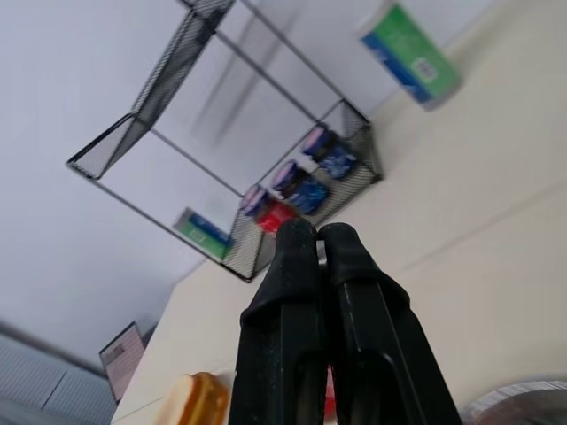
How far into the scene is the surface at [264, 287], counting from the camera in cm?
Depth: 7.0 cm.
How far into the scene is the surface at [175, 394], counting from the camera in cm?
Depth: 45.0 cm.
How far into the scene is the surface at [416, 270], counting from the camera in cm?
Depth: 30.6 cm.
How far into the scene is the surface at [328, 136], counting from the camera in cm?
Depth: 49.6 cm.
